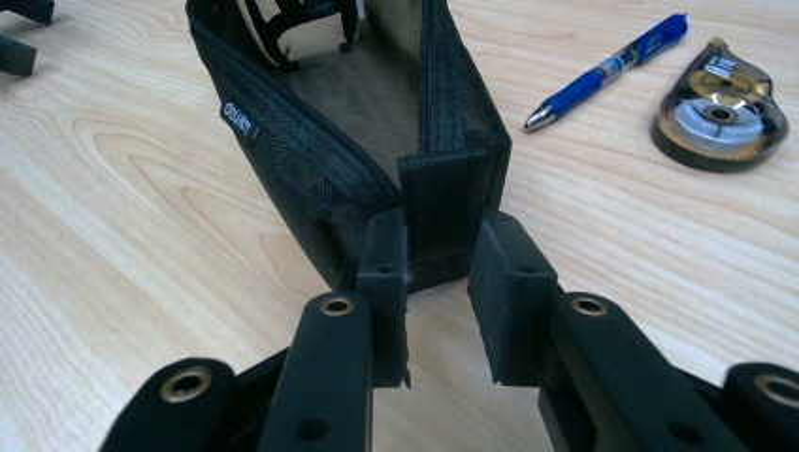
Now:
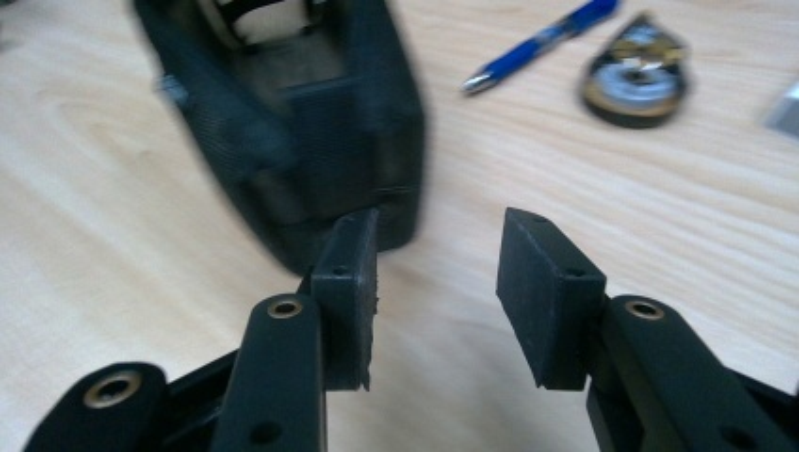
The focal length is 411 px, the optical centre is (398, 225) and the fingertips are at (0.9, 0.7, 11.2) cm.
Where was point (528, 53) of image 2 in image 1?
[594, 85]
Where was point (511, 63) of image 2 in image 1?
[575, 95]
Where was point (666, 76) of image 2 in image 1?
[755, 115]
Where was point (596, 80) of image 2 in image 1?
[674, 117]
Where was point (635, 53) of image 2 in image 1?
[716, 88]
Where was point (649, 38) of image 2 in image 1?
[729, 71]
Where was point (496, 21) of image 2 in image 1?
[549, 48]
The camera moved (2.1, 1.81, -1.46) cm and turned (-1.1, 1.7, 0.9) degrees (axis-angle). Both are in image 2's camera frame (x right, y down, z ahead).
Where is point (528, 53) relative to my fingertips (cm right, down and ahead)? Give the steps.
In image 1: (594, 85)
Lens distortion: small
Without the rotation = (594, 85) rotated by (1.1, -1.7, -0.9) degrees = (578, 75)
Shift in x = 578 − 528 = 50 px
Pixels from centre = 578 − 398 = 180 px
Depth = (focal length × move right − pixels from centre × move ahead) / shift = (411 × 2.1 − 180 × (-1.46)) / 50 = (863.1 − (-262.8)) / 50 = 1125.9 / 50 = 22.5 cm
Right of the camera = (x − centre x) × depth / focal length = (528 − 398) × 22.5 / 411 = 7.1 cm
Down from the camera = (y − centre y) × depth / focal length = (53 − 225) × 22.5 / 411 = -9.4 cm
Offset = (right, down, depth) − fingertips = (7.1, -9.4, 22.5) − (0.9, 0.7, 11.2) = (6.2, -10.1, 11.3) cm
Between the fingers? no
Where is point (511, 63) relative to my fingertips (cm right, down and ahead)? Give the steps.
In image 1: (575, 95)
Lens distortion: small
Without the rotation = (575, 95) rotated by (1.1, -1.7, -0.9) degrees = (560, 85)
Shift in x = 560 − 511 = 49 px
Pixels from centre = 560 − 398 = 162 px
Depth = (focal length × move right − pixels from centre × move ahead) / shift = (411 × 2.1 − 162 × (-1.46)) / 49 = (863.1 − (-236.52)) / 49 = 1099.62 / 49 = 22.4 cm
Right of the camera = (x − centre x) × depth / focal length = (511 − 398) × 22.4 / 411 = 6.2 cm
Down from the camera = (y − centre y) × depth / focal length = (63 − 225) × 22.4 / 411 = -8.8 cm
Offset = (right, down, depth) − fingertips = (6.2, -8.8, 22.4) − (0.9, 0.7, 11.2) = (5.3, -9.5, 11.2) cm
Between the fingers? no
